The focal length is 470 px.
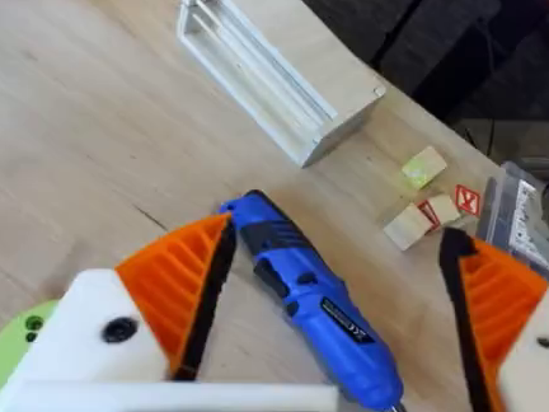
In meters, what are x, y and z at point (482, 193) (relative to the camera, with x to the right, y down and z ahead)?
(0.241, -0.014, 0.518)

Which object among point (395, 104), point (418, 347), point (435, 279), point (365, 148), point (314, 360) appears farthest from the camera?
point (395, 104)

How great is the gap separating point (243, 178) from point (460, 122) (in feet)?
5.03

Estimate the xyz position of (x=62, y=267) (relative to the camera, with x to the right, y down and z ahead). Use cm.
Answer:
(-14.9, 4.4, 35.0)

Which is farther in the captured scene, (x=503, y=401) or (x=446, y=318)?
(x=446, y=318)

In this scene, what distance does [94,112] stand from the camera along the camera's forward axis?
41.2cm

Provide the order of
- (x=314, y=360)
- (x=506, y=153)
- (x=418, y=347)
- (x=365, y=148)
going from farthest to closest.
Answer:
(x=506, y=153) → (x=365, y=148) → (x=418, y=347) → (x=314, y=360)

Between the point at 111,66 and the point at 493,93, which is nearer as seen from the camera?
the point at 111,66

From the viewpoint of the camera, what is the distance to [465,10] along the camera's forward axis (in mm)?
2317

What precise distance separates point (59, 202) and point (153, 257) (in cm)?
24.1

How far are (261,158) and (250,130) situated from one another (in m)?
0.03

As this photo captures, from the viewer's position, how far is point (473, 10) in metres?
2.34

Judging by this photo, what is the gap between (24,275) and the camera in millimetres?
341

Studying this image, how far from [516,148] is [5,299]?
1.89 m

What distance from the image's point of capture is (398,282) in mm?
430

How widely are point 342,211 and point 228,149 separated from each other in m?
0.12

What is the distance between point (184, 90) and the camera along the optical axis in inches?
17.76

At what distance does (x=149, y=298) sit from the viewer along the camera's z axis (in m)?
0.14

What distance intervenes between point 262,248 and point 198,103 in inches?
6.46

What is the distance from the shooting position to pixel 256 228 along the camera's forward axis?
0.37 metres

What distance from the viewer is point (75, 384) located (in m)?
0.10

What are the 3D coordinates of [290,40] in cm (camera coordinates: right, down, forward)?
(1.6, -16.1, 45.2)

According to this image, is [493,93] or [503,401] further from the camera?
[493,93]
